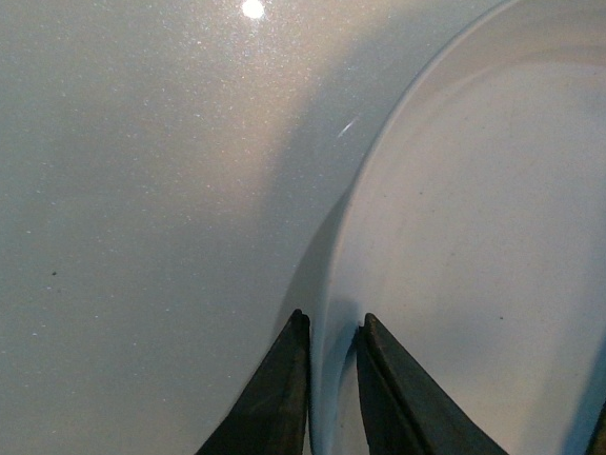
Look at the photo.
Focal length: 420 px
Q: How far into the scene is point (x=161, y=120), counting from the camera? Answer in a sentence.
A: It's roughly 10.2 cm from the lens.
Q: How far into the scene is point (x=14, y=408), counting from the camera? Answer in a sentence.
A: It's roughly 9.1 cm from the lens.
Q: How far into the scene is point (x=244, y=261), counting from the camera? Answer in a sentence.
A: It's roughly 10.4 cm from the lens.
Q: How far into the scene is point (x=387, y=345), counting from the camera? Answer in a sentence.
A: It's roughly 8.5 cm from the lens.
